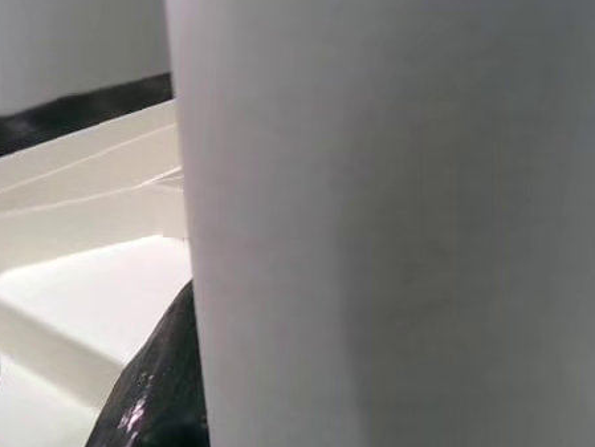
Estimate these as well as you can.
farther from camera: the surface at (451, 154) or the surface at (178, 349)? The surface at (178, 349).
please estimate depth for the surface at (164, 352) 6.6cm.
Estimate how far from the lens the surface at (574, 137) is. 4.3cm.
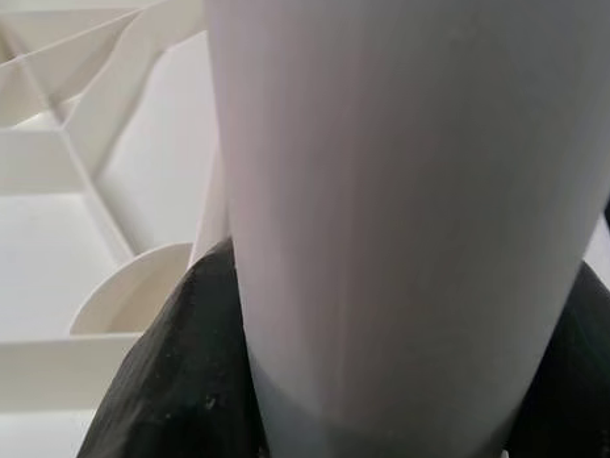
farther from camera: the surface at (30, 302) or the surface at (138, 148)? The surface at (138, 148).
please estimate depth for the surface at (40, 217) 20.5cm.
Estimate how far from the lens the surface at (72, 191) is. 21.1cm.
